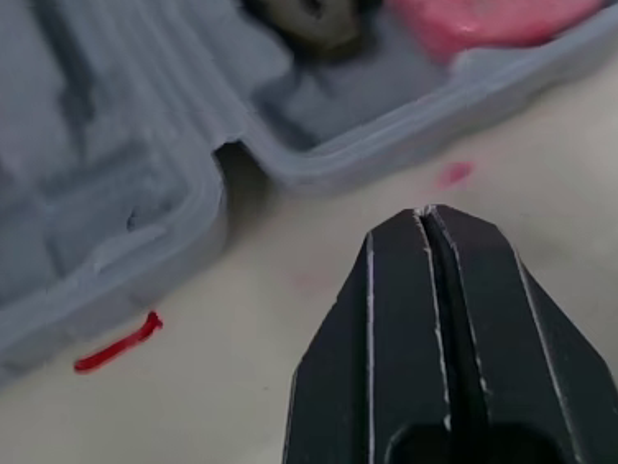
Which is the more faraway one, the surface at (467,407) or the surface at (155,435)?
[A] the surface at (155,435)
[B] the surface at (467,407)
A
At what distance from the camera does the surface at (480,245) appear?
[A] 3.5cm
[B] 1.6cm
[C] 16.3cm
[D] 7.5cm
D
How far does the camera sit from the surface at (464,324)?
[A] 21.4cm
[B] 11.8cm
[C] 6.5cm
C
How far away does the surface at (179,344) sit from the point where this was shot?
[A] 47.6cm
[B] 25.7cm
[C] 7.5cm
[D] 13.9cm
D
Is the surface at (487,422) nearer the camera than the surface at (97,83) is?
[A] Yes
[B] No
A
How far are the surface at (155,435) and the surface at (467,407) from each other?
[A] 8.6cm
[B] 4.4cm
A
